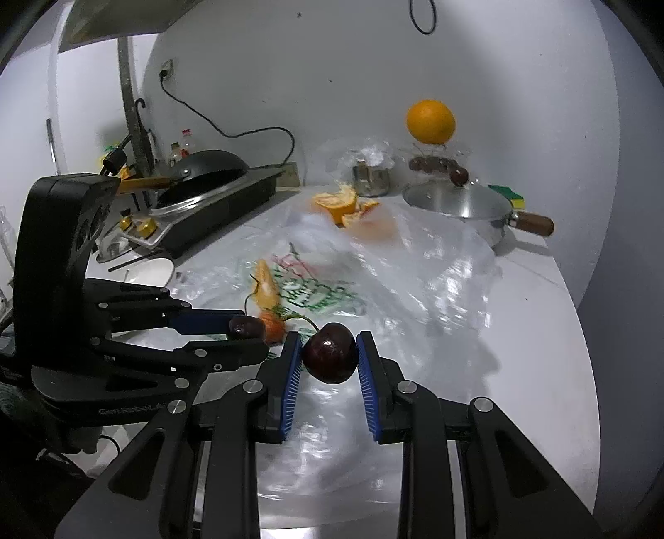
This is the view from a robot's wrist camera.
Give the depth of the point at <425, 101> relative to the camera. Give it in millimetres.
Around 374 mm.
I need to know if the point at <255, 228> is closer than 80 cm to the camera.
Yes
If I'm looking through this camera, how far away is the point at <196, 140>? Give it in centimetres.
Approximately 77.4 cm.
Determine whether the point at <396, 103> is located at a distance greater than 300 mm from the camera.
Yes
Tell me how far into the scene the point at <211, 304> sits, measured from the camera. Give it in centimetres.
The camera is 29.9 cm from the point at <211, 304>.
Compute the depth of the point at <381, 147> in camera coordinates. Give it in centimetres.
It's about 49.1 cm away.
